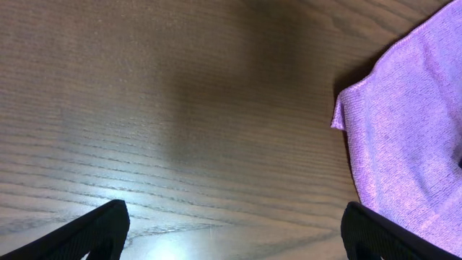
Prompt: Could you work out how far sideways the hand must move to line up with the purple cloth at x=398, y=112, in mm? Answer in JSON. Count right as positive.
Response: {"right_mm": 156}

